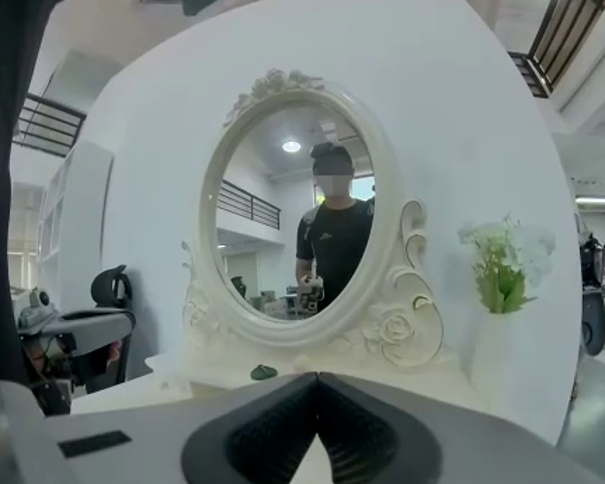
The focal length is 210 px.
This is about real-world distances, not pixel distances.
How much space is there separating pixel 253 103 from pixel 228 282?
50.0 cm

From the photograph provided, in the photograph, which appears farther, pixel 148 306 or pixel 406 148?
pixel 148 306

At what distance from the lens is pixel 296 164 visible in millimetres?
538

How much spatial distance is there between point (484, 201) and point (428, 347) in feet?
0.977

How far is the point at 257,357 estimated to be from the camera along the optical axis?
437mm

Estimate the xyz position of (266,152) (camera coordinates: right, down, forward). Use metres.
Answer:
(-0.103, -0.251, 0.579)

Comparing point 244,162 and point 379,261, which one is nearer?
point 379,261

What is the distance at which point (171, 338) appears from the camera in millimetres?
619

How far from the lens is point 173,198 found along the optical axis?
2.180 ft

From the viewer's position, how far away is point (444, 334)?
30.3 centimetres

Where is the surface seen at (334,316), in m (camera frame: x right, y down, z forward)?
(0.061, 0.141, 0.381)

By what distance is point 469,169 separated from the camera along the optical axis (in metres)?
0.343

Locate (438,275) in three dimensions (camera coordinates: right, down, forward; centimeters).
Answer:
(24.4, 5.5, 33.1)

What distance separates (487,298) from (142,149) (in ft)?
4.220

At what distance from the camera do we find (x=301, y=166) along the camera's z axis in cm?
53.2

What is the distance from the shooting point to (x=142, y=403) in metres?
0.363

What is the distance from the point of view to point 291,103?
54.0 centimetres

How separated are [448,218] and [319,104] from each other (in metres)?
0.407

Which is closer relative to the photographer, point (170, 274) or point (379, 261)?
point (379, 261)

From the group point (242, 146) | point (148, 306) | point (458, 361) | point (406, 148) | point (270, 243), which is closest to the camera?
point (458, 361)

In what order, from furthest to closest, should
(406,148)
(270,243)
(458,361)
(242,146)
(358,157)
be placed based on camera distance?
(242,146) → (270,243) → (358,157) → (406,148) → (458,361)

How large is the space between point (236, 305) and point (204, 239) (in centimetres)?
20.9

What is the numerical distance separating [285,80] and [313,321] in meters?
0.599
